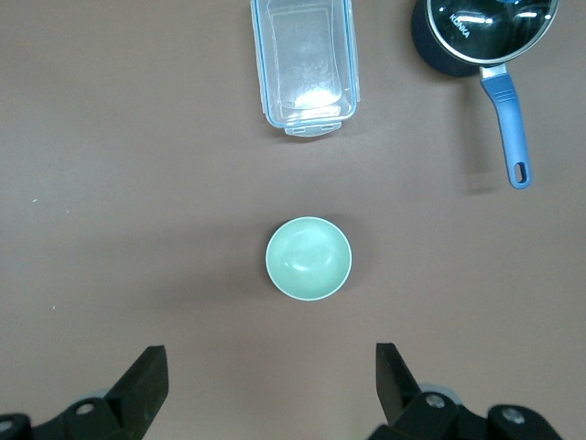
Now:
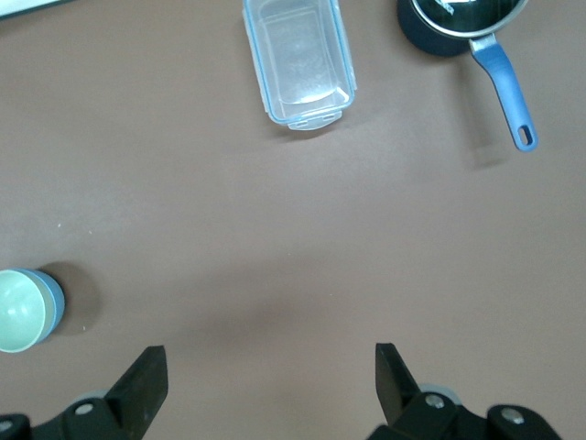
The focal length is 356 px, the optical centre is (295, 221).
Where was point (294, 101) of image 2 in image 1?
[293, 106]
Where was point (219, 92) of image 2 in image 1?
[216, 82]
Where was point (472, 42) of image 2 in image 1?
[482, 69]
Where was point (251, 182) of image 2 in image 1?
[240, 181]
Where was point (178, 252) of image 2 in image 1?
[158, 242]
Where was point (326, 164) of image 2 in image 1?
[319, 171]
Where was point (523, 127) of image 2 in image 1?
[519, 164]
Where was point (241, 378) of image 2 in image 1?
[210, 372]
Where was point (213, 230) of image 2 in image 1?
[197, 224]
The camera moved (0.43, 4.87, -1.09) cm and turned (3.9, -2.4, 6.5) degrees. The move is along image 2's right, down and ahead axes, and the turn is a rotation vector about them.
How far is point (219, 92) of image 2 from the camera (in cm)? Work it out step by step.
Match in image 1: (216, 82)
Lens distortion: small
With the camera's turn undone = (216, 82) rotated by (-3.9, 2.4, -6.5) degrees = (220, 119)
Parallax in y = 119 - 92 = 27 px
Pixels from centre = 119 - 221 = -102 px
Depth = (focal length · move down - pixels from centre · move ahead) / parallax = (356 · 4.87 - (-102) · (-1.09)) / 27 = (1733.72 - 111.18) / 27 = 1622.54 / 27 = 60.1 cm
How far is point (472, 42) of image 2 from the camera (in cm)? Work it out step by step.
Match in image 1: (482, 69)
Lens distortion: small
With the camera's turn undone = (482, 69) rotated by (-3.9, 2.4, -6.5) degrees = (479, 73)
Parallax in y = 73 - 42 = 31 px
Pixels from centre = 73 - 221 = -148 px
Depth = (focal length · move down - pixels from centre · move ahead) / parallax = (356 · 4.87 - (-148) · (-1.09)) / 31 = (1733.72 - 161.32) / 31 = 1572.4 / 31 = 50.7 cm
